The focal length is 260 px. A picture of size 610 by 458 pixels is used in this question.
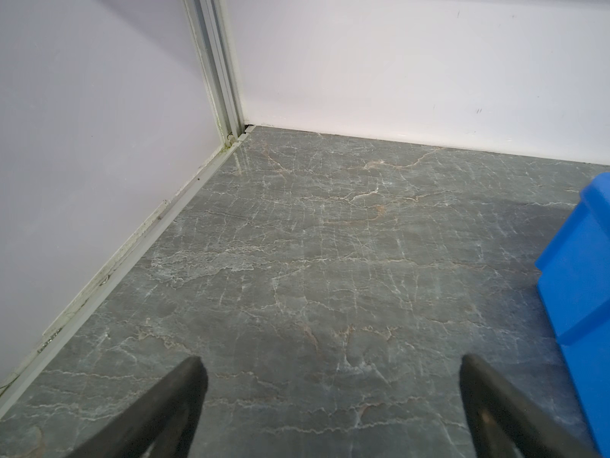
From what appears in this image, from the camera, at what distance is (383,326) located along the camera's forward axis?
0.20 metres

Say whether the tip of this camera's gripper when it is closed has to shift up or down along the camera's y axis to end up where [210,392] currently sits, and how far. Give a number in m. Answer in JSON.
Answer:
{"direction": "down", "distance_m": 0.053}

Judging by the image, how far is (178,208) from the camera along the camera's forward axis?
0.31 m

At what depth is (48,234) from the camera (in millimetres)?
249

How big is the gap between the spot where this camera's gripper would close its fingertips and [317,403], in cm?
9.4

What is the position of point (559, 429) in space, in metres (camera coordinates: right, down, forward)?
(0.062, 0.045, 0.058)

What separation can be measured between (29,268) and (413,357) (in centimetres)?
31.7

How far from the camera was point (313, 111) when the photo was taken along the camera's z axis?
1.415 feet

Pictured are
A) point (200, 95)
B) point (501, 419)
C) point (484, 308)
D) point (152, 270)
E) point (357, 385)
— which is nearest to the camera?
point (501, 419)

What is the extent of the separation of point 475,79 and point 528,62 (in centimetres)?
6.2

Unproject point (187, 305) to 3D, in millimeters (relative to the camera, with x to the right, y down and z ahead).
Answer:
(-97, 60, 228)

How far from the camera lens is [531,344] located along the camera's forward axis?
17.8 centimetres

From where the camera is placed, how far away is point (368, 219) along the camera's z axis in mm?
281

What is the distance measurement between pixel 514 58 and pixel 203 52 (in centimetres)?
43.1

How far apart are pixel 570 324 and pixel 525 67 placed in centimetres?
32.1

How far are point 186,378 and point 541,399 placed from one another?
0.21 m

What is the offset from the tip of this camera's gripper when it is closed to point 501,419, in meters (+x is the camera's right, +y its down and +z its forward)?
(0.048, 0.001, -0.026)

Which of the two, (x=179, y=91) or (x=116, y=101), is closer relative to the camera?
(x=116, y=101)

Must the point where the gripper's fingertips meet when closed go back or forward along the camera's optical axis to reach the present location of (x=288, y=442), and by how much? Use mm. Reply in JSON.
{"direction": "forward", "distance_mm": 64}

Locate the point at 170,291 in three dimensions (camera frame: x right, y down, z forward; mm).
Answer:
(-116, 51, 239)

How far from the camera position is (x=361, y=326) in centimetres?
20.1

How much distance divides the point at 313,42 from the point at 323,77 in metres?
0.04

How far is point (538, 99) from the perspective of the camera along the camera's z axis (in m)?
0.33

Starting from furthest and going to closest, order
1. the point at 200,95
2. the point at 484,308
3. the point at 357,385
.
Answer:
the point at 200,95 → the point at 484,308 → the point at 357,385

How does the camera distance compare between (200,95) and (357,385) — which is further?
(200,95)

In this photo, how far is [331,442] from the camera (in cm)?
15.6

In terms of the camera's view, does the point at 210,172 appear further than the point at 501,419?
Yes
